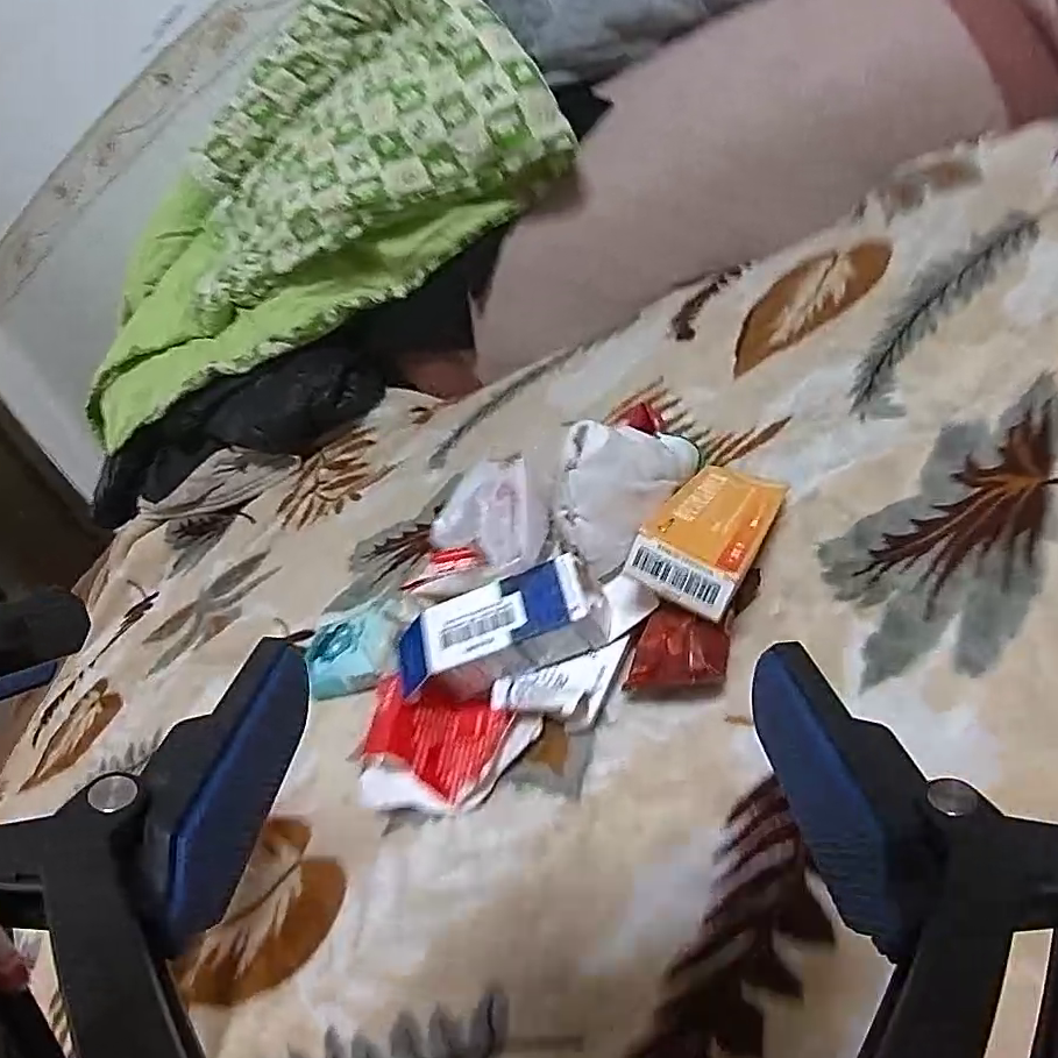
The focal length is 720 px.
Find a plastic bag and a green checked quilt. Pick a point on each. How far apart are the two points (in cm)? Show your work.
Plastic bag: at (615, 469), depth ≈ 31.7 cm
Green checked quilt: at (396, 128), depth ≈ 65.7 cm
Gap in the image plane ≈ 37.9 cm
Depth gap = 65.7 − 31.7 = 34.0 cm
Total distance = √(gap in the image plane² + depth gap²) = √(37.9² + 34.0²) = 50.9 cm
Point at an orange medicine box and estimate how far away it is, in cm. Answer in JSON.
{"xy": [693, 554], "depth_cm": 28.4}
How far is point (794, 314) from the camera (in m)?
0.488
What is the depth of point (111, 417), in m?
0.788
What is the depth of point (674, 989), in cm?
18.8
